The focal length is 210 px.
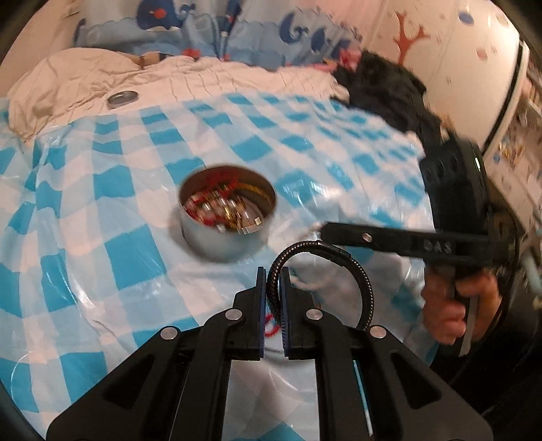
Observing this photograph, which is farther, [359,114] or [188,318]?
[359,114]

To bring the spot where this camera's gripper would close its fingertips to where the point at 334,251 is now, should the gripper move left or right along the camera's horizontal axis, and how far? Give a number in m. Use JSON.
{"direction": "right", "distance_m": 0.042}

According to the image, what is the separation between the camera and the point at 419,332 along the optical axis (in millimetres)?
171

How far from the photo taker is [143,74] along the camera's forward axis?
1.687ft

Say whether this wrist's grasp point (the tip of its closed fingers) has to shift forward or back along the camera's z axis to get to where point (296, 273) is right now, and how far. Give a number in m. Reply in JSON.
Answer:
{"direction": "forward", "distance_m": 0.079}

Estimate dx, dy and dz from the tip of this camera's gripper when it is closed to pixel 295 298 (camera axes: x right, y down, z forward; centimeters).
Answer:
(1.2, 0.2, -3.6)

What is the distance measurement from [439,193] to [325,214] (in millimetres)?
148

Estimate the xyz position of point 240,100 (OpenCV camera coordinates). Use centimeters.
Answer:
(-7.9, -31.4, 47.8)

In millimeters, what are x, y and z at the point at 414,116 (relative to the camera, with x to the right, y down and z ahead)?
(639, -461, 667)

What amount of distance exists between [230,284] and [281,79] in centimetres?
87.0

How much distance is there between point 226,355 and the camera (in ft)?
0.216

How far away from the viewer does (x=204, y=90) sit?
1.825ft

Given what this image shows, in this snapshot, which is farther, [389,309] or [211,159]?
[211,159]

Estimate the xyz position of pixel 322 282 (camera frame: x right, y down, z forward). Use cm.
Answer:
(5.4, 6.4, 20.4)

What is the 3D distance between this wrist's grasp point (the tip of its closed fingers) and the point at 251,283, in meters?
0.070

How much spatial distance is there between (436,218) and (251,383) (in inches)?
8.85

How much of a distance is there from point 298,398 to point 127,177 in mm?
295

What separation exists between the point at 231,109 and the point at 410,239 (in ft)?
1.488

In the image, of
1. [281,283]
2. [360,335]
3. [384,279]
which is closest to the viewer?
[360,335]

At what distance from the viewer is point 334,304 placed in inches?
7.34

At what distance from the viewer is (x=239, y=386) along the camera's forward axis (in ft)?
0.363

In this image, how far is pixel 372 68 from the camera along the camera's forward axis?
77.3 cm

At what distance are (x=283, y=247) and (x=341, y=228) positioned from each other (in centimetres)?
8.5

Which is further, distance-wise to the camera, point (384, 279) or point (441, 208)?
point (384, 279)

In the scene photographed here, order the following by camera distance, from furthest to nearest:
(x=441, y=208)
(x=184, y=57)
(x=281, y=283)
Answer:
(x=184, y=57) > (x=441, y=208) > (x=281, y=283)

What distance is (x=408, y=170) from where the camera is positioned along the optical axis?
43.9cm

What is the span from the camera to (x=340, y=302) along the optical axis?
0.188 metres
